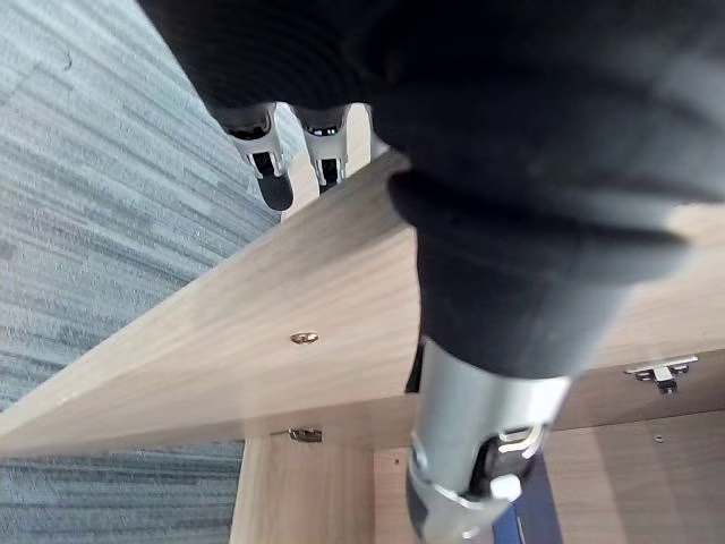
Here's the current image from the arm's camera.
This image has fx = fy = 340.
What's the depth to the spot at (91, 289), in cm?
It's 62cm away.
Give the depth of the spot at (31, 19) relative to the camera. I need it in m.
It's roughly 0.71m from the lens.
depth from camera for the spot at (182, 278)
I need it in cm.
Roughly 76cm from the viewpoint.
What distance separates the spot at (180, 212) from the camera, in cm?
Somewhere near 82cm.
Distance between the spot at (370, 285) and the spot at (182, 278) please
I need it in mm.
approx 763mm
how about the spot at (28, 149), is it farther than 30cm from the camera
yes
